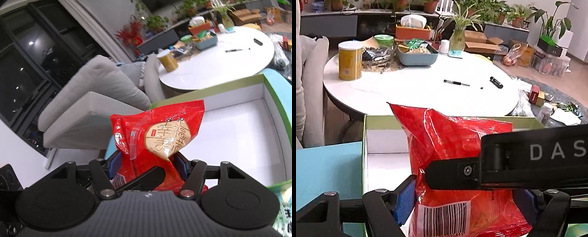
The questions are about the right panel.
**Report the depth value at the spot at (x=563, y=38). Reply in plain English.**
Seen from the camera, the spot at (x=563, y=38) lies at a depth of 273.0 cm.

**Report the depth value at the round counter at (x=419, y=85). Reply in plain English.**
Seen from the camera, the round counter at (x=419, y=85) lies at a depth of 77.1 cm.

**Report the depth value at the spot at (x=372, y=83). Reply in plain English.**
Seen from the camera, the spot at (x=372, y=83) lies at a depth of 73.5 cm.

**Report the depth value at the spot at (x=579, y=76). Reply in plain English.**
Seen from the camera, the spot at (x=579, y=76) lies at a depth of 302.9 cm.

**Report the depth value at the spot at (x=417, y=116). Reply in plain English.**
Seen from the camera, the spot at (x=417, y=116) lies at a depth of 14.1 cm.

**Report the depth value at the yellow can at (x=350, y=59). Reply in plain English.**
Seen from the camera, the yellow can at (x=350, y=59) lies at a depth of 69.3 cm.

